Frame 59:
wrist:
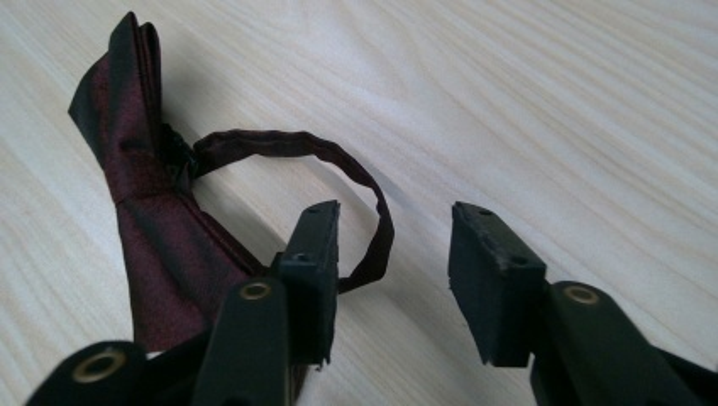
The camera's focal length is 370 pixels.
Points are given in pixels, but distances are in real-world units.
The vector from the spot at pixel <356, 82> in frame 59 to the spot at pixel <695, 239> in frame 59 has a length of 5.6 inches.
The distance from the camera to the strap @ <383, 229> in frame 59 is 5.5 inches.
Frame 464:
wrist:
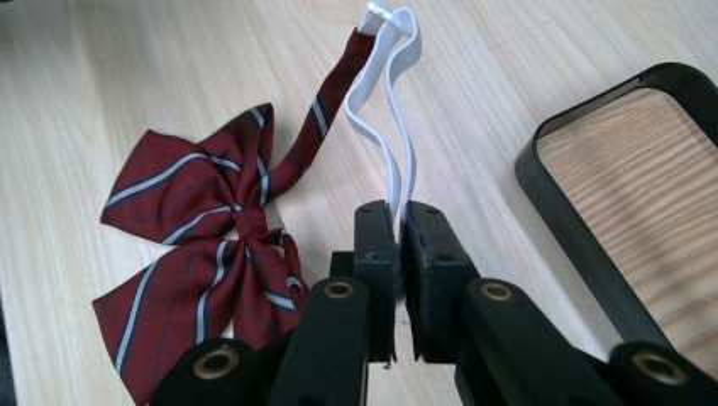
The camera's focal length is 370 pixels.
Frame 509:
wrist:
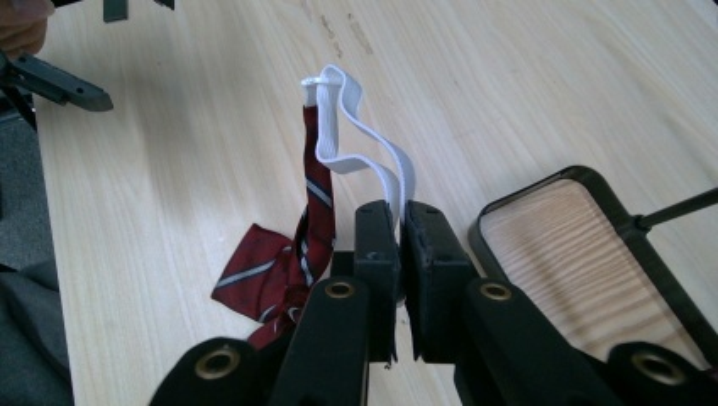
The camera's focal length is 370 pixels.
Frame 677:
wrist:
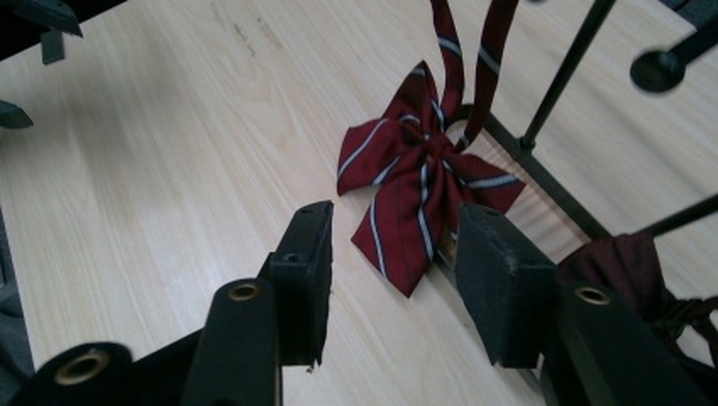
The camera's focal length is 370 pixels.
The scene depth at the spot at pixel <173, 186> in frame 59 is 5.2 inches.
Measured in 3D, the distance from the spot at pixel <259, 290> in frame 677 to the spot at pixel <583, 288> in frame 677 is 2.4 inches.
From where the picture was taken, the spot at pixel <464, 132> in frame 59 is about 5.9 inches away.
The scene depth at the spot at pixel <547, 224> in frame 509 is 10.4 inches.
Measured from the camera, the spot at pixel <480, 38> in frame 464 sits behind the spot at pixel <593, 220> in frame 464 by 1.8 inches.
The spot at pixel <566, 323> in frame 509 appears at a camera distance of 9.5 inches.
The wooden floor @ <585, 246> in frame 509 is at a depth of 10.1 inches.
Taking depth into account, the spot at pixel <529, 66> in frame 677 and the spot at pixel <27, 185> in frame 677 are 18.2 inches apart.
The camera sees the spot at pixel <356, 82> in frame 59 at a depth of 6.3 inches.
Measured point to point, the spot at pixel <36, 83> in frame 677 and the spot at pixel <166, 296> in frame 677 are 11.3 inches apart.
